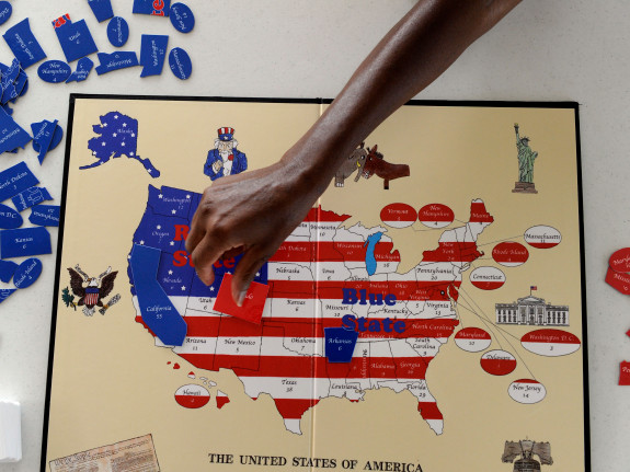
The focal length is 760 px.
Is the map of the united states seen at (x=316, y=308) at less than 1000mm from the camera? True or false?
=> true
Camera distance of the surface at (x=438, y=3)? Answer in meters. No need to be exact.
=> 0.50m
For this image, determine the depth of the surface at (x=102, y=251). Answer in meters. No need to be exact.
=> 0.72m
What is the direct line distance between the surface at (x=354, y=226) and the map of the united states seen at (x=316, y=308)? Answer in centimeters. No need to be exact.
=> 8cm
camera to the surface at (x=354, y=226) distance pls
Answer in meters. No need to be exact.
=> 0.71m
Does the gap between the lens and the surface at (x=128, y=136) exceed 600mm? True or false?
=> true
